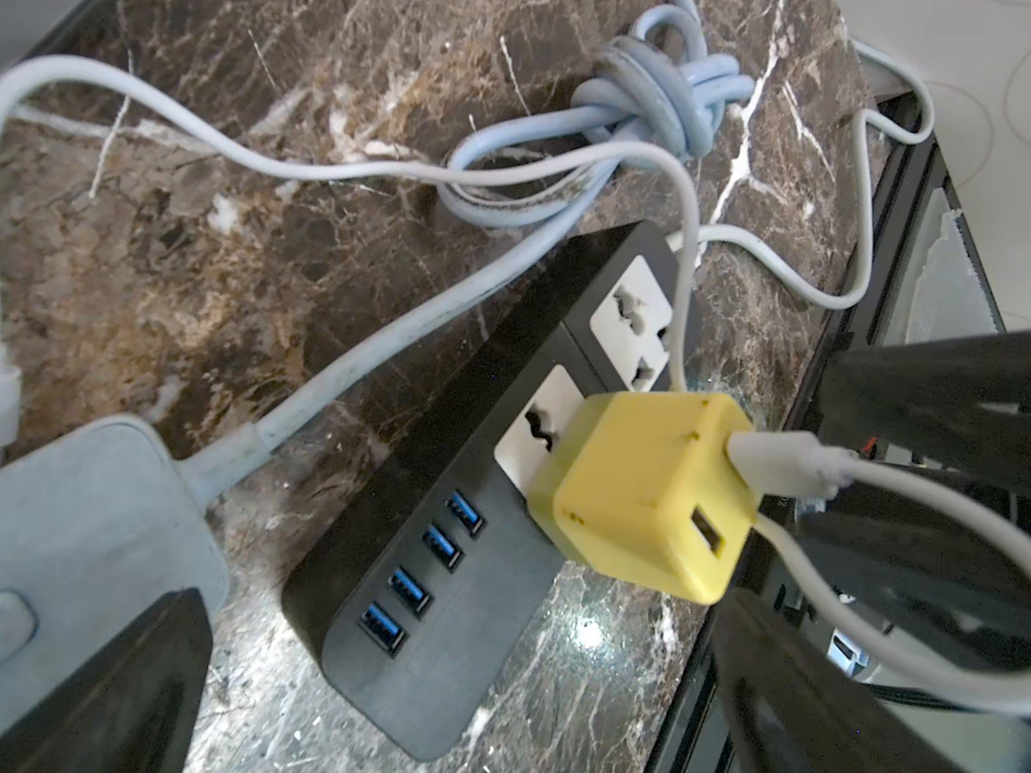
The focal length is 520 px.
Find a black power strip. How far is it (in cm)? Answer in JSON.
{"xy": [413, 594], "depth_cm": 12.5}
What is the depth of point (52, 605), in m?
0.091
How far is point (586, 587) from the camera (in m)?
0.195
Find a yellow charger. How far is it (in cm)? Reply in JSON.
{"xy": [644, 505], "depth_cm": 11.2}
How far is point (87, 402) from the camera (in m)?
0.118
